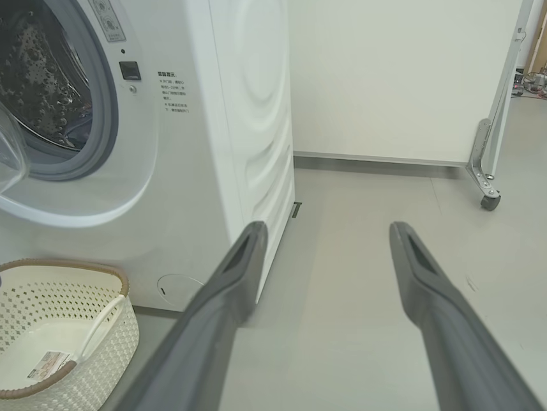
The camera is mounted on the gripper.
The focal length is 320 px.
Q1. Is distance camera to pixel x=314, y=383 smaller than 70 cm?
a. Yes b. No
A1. a

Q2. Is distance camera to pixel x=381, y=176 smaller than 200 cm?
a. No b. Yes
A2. b

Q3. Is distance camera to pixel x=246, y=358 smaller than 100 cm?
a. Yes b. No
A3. a

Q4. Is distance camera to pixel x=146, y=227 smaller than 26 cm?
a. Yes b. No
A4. b

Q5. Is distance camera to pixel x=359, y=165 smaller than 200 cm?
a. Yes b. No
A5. a

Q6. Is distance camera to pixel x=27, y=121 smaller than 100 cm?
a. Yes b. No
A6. a

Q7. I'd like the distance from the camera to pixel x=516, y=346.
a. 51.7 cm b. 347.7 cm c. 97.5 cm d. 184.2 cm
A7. a

